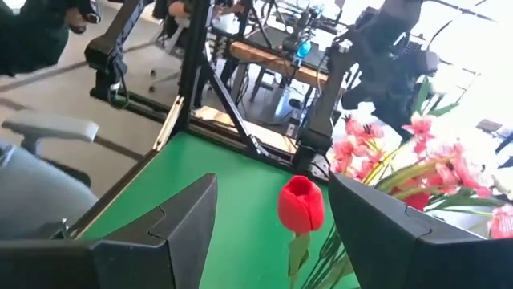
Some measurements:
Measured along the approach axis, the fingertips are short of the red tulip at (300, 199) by 53 millimeters.
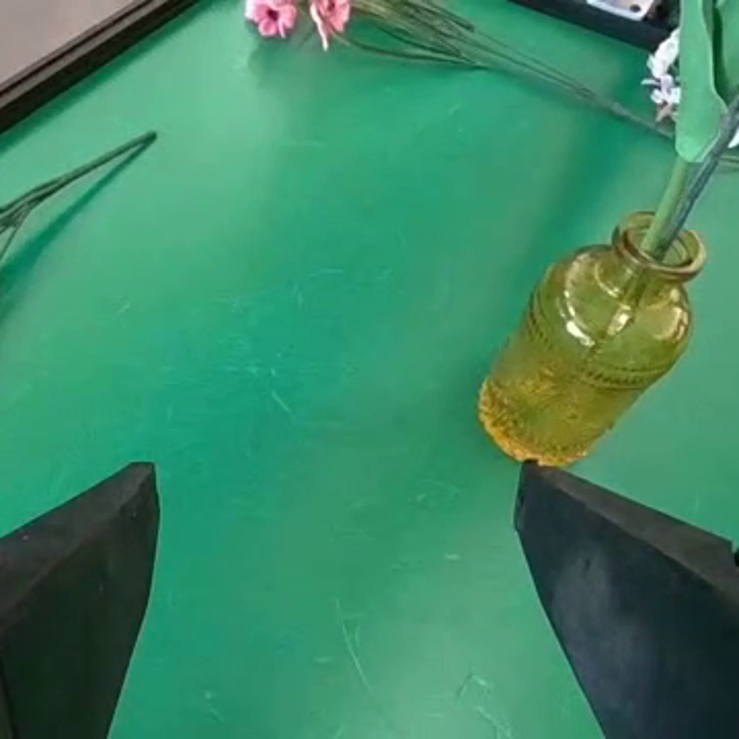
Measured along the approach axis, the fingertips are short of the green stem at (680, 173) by 123 millimeters.
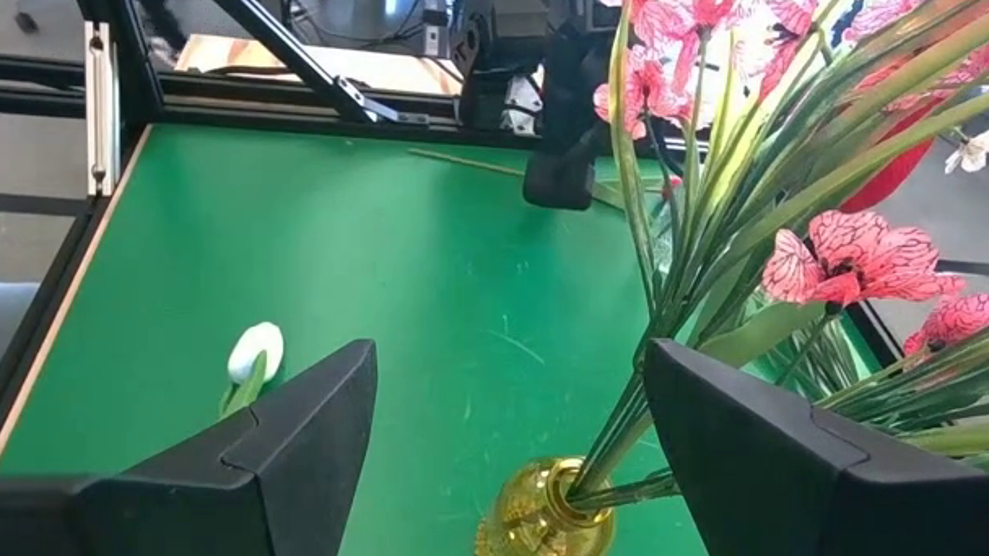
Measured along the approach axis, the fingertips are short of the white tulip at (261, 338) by 236 millimeters.
